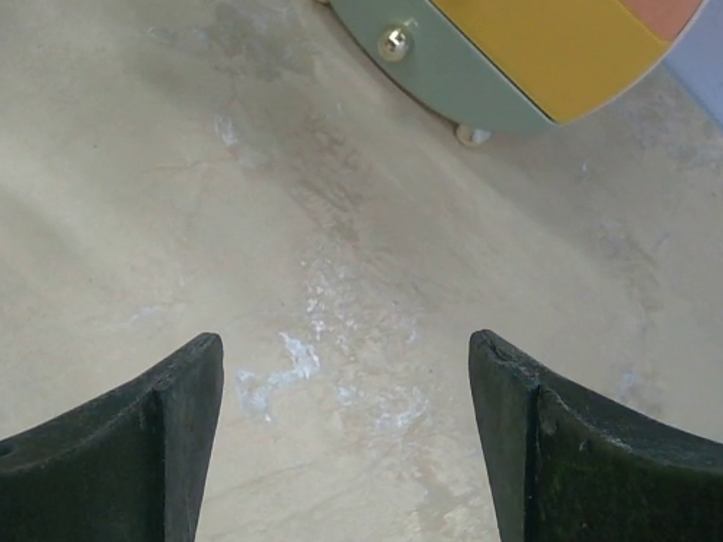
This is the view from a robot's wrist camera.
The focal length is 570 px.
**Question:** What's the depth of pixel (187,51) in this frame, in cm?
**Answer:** 38.8 centimetres

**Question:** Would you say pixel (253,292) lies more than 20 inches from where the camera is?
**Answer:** No

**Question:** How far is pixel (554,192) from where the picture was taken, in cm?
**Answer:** 45.1 centimetres

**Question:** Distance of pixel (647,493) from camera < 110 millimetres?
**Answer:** Yes

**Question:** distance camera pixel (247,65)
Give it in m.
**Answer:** 0.398 metres

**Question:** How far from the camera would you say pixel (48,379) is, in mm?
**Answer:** 317 millimetres

